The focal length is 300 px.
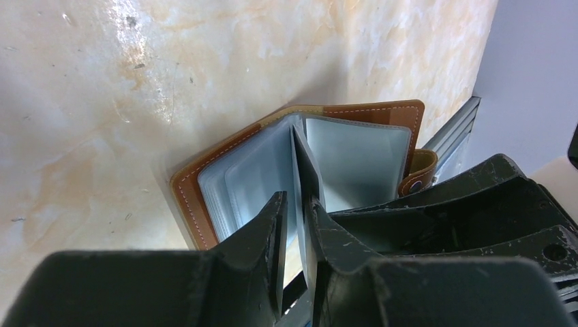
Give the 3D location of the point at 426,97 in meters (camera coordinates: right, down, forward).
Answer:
(0.157, -0.078, 0.348)

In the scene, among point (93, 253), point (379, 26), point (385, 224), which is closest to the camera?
point (93, 253)

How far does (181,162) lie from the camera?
0.447 feet

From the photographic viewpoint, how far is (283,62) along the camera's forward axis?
16.1cm

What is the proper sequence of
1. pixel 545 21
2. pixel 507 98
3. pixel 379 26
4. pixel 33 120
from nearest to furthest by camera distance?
1. pixel 33 120
2. pixel 379 26
3. pixel 545 21
4. pixel 507 98

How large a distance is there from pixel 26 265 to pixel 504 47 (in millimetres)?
625

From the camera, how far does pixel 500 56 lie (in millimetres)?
493

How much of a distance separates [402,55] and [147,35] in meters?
0.224

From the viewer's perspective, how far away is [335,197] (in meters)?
0.204

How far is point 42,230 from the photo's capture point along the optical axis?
0.104 m

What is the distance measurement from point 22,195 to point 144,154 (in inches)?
1.58

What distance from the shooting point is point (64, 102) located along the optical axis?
96 mm

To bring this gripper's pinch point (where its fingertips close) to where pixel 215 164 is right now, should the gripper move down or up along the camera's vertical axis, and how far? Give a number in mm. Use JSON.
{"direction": "up", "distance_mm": 19}

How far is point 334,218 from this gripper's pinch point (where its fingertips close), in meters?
0.042

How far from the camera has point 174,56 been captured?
0.117 m

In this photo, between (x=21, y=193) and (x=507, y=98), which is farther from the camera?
(x=507, y=98)

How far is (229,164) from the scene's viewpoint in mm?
149

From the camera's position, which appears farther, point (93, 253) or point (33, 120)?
point (33, 120)

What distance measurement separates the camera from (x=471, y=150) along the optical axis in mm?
634

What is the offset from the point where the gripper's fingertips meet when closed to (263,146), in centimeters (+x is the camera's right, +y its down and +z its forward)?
(-1.7, -2.9, 1.4)

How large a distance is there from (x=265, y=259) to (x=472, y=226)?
154 mm

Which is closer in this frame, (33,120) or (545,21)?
(33,120)

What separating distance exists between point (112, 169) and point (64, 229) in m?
0.028

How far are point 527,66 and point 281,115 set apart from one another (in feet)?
1.699

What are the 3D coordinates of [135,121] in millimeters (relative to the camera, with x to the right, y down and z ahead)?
(-62, -16, 115)

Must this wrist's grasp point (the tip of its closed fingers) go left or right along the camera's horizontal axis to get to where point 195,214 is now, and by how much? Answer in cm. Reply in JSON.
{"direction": "left", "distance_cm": 5.0}

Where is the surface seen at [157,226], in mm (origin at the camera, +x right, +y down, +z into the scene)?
(-65, 30, 139)
